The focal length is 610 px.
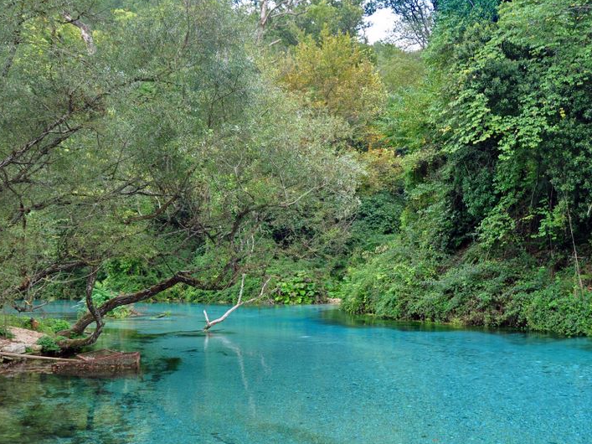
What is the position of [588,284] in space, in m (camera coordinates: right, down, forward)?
(7.99, 1.70, 16.31)

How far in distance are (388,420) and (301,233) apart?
25.6 ft

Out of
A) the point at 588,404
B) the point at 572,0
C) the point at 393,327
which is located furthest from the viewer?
the point at 393,327

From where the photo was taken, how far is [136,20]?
10652 mm

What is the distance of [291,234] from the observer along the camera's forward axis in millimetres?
15198

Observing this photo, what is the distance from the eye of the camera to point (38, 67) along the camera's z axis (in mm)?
9280

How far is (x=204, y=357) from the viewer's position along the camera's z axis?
45.3 ft

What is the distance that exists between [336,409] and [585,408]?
3471 mm

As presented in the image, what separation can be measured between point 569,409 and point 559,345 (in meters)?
6.12

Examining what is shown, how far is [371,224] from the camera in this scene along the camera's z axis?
32505 mm

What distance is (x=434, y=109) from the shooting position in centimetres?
1897

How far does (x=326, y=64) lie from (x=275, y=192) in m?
21.8

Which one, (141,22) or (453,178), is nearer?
(141,22)

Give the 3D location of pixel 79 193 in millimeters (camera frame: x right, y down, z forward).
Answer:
(-4005, -533, 11569)

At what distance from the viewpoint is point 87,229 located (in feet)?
37.5

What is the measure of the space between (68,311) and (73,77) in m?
18.4

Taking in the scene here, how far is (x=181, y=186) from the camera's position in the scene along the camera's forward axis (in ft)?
39.5

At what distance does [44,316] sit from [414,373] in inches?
561

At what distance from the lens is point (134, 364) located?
12.3 metres

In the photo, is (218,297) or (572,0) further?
(218,297)

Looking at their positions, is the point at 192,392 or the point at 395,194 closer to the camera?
the point at 192,392

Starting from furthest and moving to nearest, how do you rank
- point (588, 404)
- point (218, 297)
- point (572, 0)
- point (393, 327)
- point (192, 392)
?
1. point (218, 297)
2. point (393, 327)
3. point (572, 0)
4. point (192, 392)
5. point (588, 404)

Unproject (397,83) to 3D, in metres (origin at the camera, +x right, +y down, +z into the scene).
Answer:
(5.97, -8.14, 35.84)
